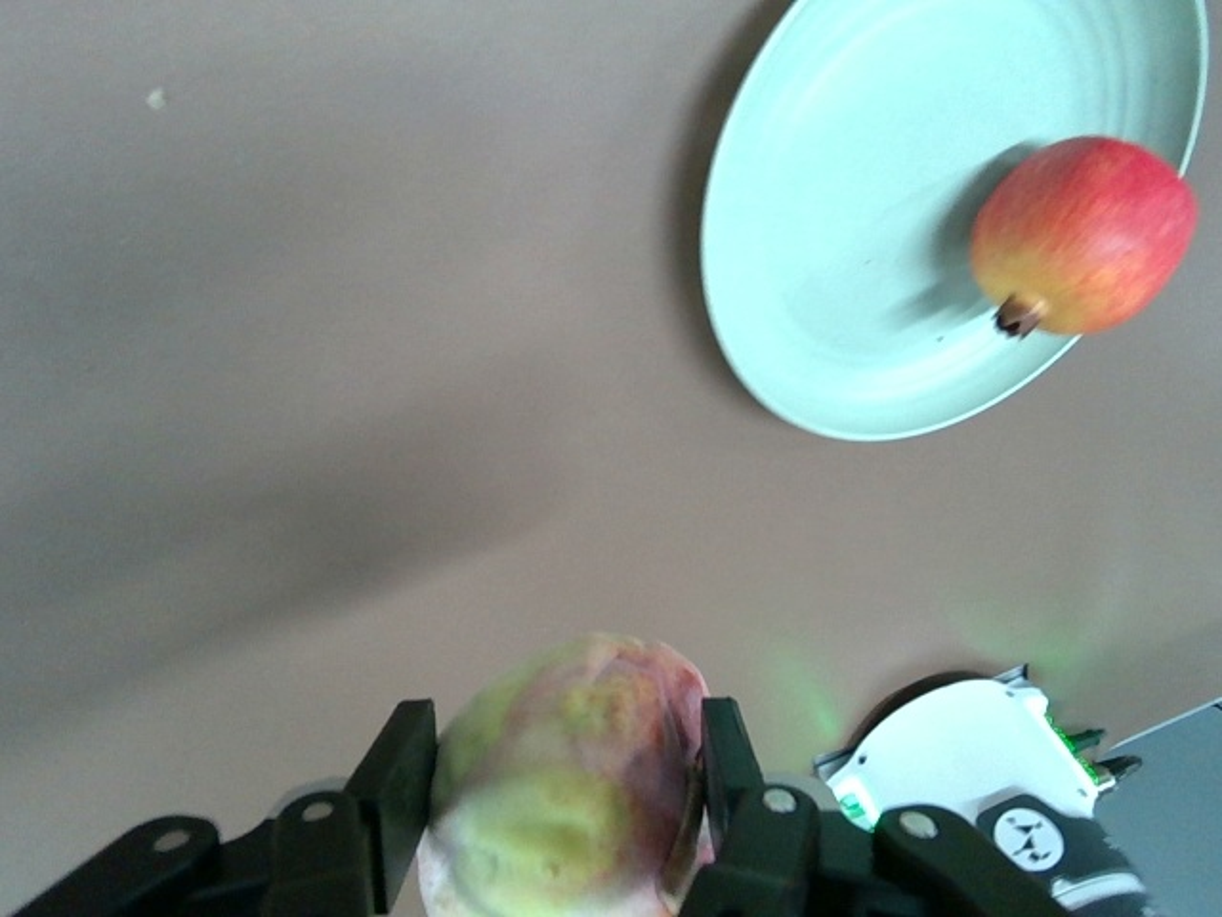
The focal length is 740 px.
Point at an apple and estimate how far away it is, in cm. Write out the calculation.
Pixel: (1081, 234)
Opposite edges: (1012, 172), (1144, 304)
Size in pixels = √((1144 − 1012)² + (304 − 172)²) = 187 px
Physical size ≈ 7.5 cm
Distance from the camera = focal length × physical size / size in pixels = 740 × 7.5 / 187 = 29.7 cm
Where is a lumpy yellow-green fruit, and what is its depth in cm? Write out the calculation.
Pixel: (568, 786)
Opposite edges: (434, 775), (697, 775)
Size in pixels = 697 − 434 = 263 px
Physical size ≈ 5.1 cm
Distance from the camera = focal length × physical size / size in pixels = 740 × 5.1 / 263 = 14.3 cm
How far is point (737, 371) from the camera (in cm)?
32.1
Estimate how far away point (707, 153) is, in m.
0.291
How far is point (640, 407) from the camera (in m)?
0.348
